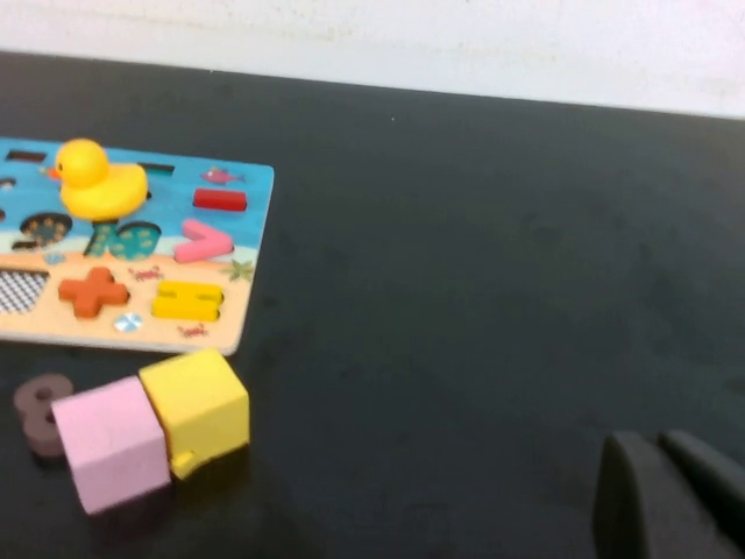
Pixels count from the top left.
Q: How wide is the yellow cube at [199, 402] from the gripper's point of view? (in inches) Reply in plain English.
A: It measures about 1.4 inches.
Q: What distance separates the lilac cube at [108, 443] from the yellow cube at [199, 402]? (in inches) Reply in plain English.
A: Just about 1.4 inches.
